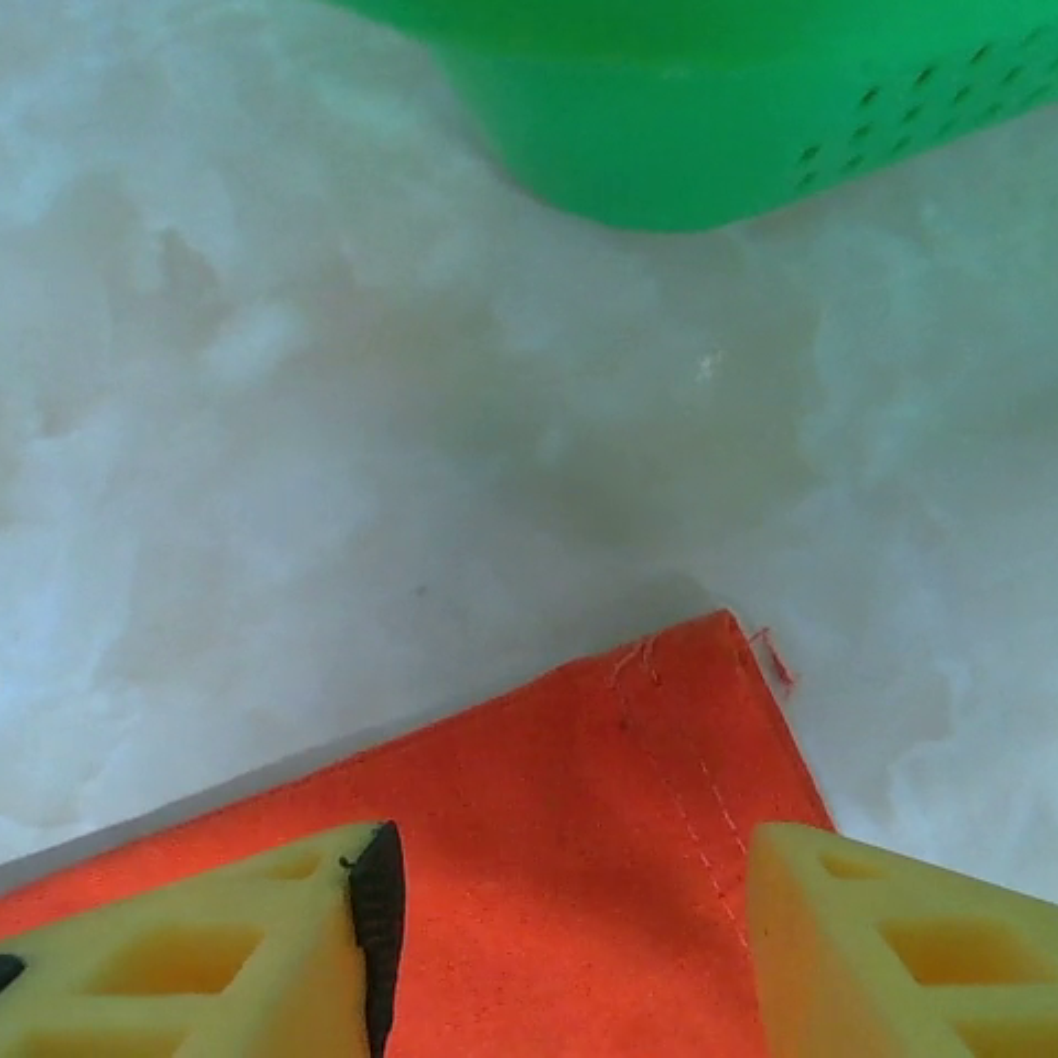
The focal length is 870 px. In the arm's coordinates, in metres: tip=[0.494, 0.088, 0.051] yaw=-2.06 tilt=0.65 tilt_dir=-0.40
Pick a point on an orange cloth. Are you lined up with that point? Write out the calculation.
Orange cloth: at (576, 816)
Where the gripper would land, going straight down: (590, 822)
Gap right in the picture ≈ -0.002 m
Gap up in the picture ≈ 0.001 m
Picture right, in the arm's axes = (cos(yaw), sin(yaw)) = (cos(-2.06), sin(-2.06)) = (-0.470, -0.883)
Picture up, in the arm's axes = (-sin(yaw), cos(yaw)) = (0.883, -0.470)
Move = gap right · picture right + gap up · picture up = -0.002 · (-0.470, -0.883) + 0.001 · (0.883, -0.470) = (0.002, 0.001) m
New position = tip + move = (0.494, 0.088) + (0.002, 0.001) = (0.496, 0.089) m
Length of the move = √(0.002² + 0.001²) = 0.002 m
Lined up (within 0.02 m)? 0.002 < 0.02, so yes
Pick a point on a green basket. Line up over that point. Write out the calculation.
Green basket: at (653, 115)
Where the gripper would land, going straight down: (590, 822)
Gap right in the picture ≈ 0.010 m
Gap up in the picture ≈ 0.081 m
Picture right, in the arm's axes = (cos(yaw), sin(yaw)) = (cos(-2.06), sin(-2.06)) = (-0.470, -0.883)
Picture up, in the arm's axes = (-sin(yaw), cos(yaw)) = (0.883, -0.470)
Move = gap right · picture right + gap up · picture up = 0.010 · (-0.470, -0.883) + 0.081 · (0.883, -0.470) = (0.067, -0.047) m
New position = tip + move = (0.494, 0.088) + (0.067, -0.047) = (0.561, 0.041) m
Length of the move = √(0.067² + (-0.047)²) = 0.082 m
Lined up already (within 0.02 m)? 0.082 ≥ 0.02, so no
